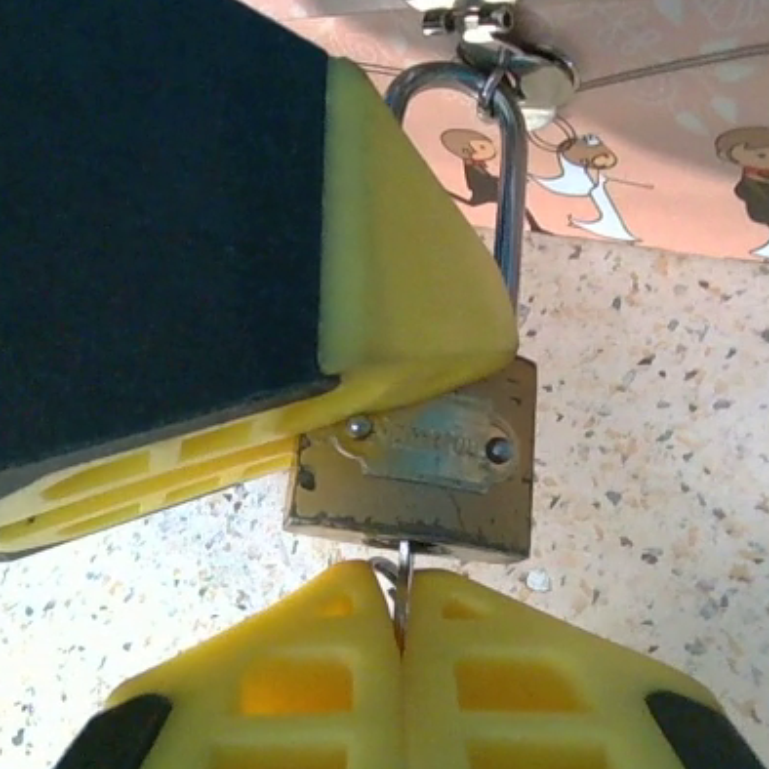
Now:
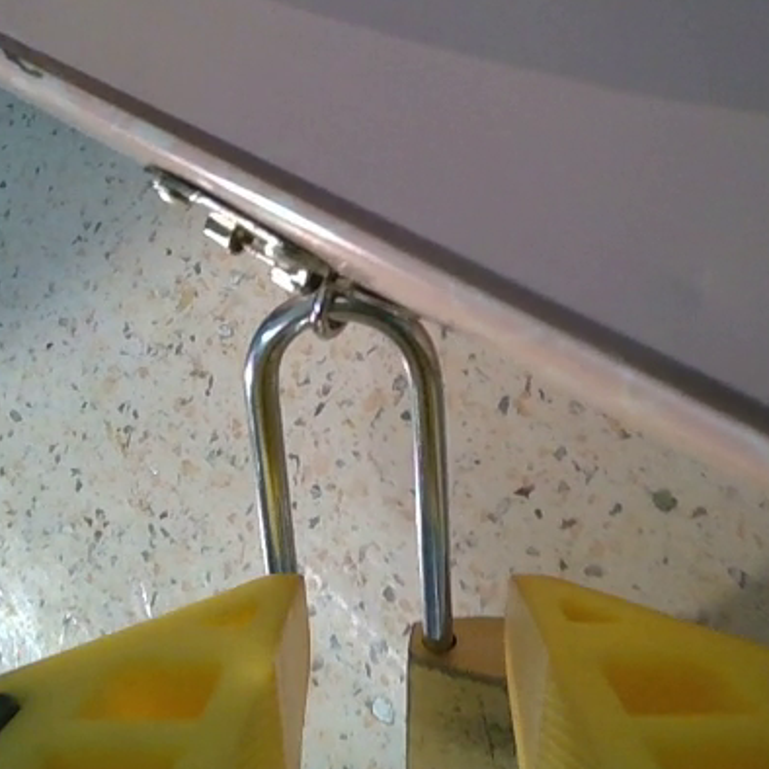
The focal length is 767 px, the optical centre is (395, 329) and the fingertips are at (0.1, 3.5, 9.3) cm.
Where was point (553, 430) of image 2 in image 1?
[662, 310]
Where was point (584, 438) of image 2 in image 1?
[691, 308]
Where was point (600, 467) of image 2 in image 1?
[710, 325]
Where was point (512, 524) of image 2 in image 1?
[640, 388]
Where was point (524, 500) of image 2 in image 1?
[647, 367]
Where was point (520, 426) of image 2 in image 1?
[632, 315]
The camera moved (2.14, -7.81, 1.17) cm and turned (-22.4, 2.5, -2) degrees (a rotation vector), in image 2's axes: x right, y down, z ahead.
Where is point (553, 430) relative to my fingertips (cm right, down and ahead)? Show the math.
Same point in image 1: (662, 310)
Lens distortion: small
Without the rotation = (662, 310) rotated by (22.4, -2.5, 2) degrees = (653, 3)
Parallax in y = 3 - 430 = -427 px
Pixels from centre = 3 - 329 = -326 px
Depth = (focal length * move down - pixels from centre * move ahead) / parallax = (767 * (-7.81) - (-326) * 1.17) / (-427) = (-5990.27 - (-381.42)) / (-427) = -5608.85 / (-427) = 13.1 cm
Right of the camera = (x - centre x) * depth / focal length = (553 - 395) * 13.1 / 767 = 2.7 cm
Down from the camera = (y - centre y) * depth / focal length = (430 - 329) * 13.1 / 767 = 1.7 cm
Offset = (right, down, depth) - fingertips = (2.7, 1.7, 13.1) - (0.1, 3.5, 9.3) = (2.6, -1.8, 3.8) cm
Would the fingertips close on that exact spot? no
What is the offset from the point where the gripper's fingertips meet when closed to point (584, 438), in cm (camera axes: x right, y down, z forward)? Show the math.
Same point in image 1: (691, 308)
Lens distortion: small
Without the rotation = (691, 308) rotated by (22.4, -2.5, 2) degrees = (684, 2)
Parallax in y = 2 - 438 = -436 px
Pixels from centre = 2 - 329 = -327 px
Depth = (focal length * move down - pixels from centre * move ahead) / parallax = (767 * (-7.81) - (-327) * 1.17) / (-436) = (-5990.27 - (-382.59)) / (-436) = -5607.68 / (-436) = 12.9 cm
Right of the camera = (x - centre x) * depth / focal length = (584 - 395) * 12.9 / 767 = 3.2 cm
Down from the camera = (y - centre y) * depth / focal length = (438 - 329) * 12.9 / 767 = 1.8 cm
Offset = (right, down, depth) - fingertips = (3.2, 1.8, 12.9) - (0.1, 3.5, 9.3) = (3.1, -1.7, 3.6) cm
Would the fingertips close on that exact spot? no
